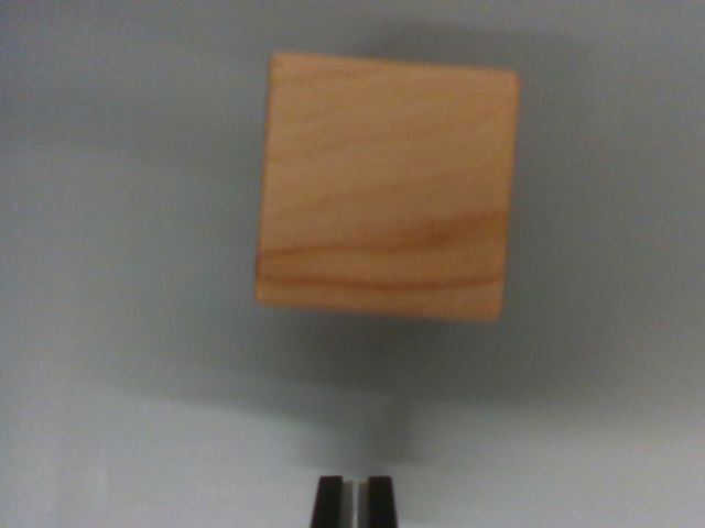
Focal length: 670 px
Prompt: For a two-finger grasp, how wide is the light wooden cube? A rough figure will do.
Response: Looks like 4cm.

